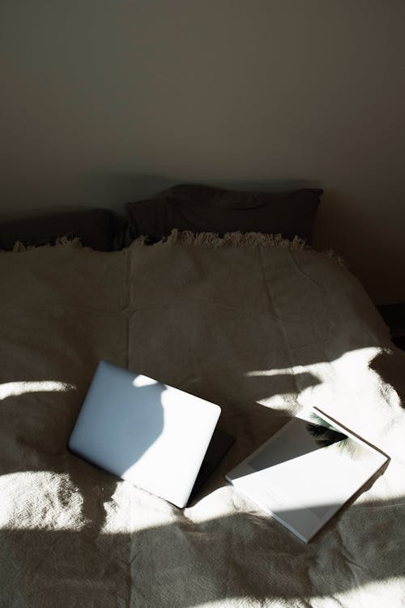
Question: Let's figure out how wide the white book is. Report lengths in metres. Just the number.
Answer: 0.23

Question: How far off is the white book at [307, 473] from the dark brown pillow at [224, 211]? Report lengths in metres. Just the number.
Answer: 0.87

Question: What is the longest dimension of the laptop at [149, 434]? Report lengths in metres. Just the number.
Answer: 0.32

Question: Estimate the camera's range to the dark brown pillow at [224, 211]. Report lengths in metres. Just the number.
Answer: 2.54

